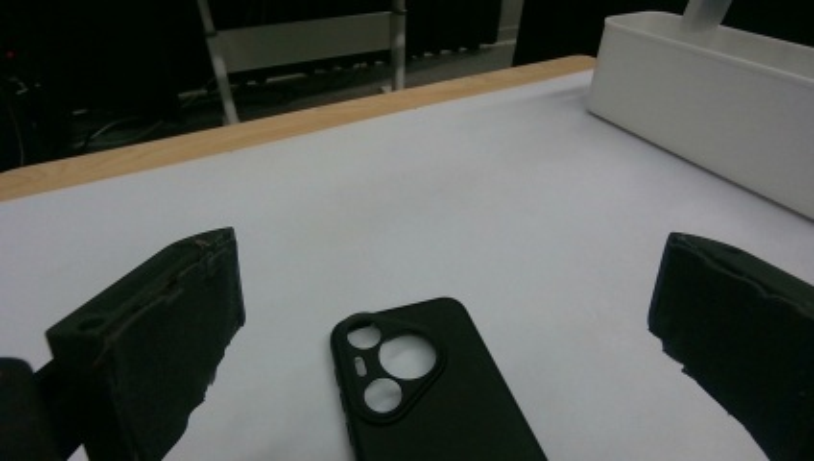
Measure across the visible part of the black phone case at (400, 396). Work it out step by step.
Actual size ≈ 7.6 cm
Edge pixels: (342, 408), (502, 377)
Size in pixels = √((502 - 342)² + (408 - 377)²) = 163 px
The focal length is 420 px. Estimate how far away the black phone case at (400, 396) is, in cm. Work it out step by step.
Distance from the camera = focal length · actual size / size in pixels = 420 · 7.6 / 163 = 19.6 cm
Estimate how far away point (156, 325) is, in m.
0.063
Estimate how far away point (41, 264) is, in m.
0.259
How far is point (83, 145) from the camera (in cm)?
154.5
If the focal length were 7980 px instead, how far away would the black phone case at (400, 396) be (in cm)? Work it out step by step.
Distance from the camera = focal length · actual size / size in pixels = 7980 · 7.6 / 163 = 372.1 cm
